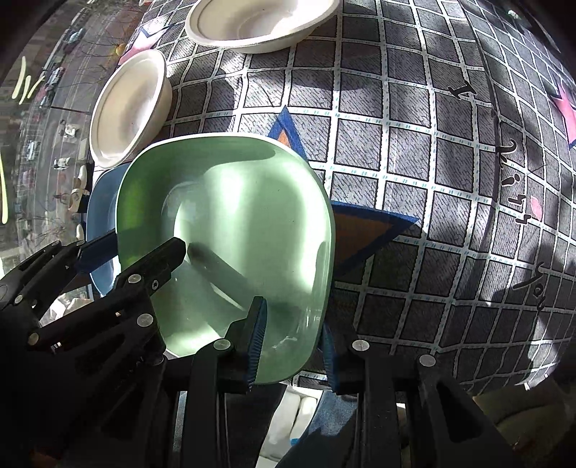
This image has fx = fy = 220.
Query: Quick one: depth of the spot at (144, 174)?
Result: 12.3 centimetres
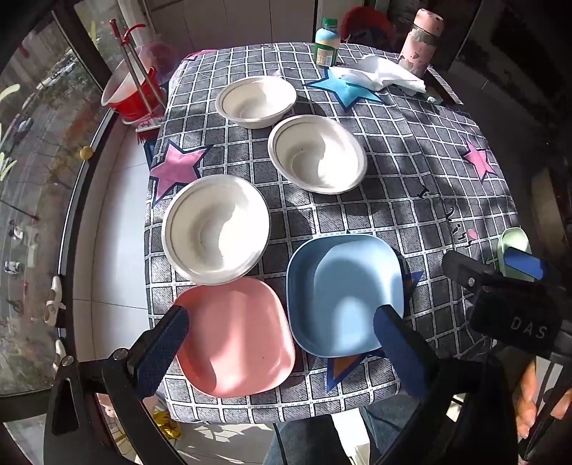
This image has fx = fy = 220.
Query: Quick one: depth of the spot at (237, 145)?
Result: 33.2 centimetres
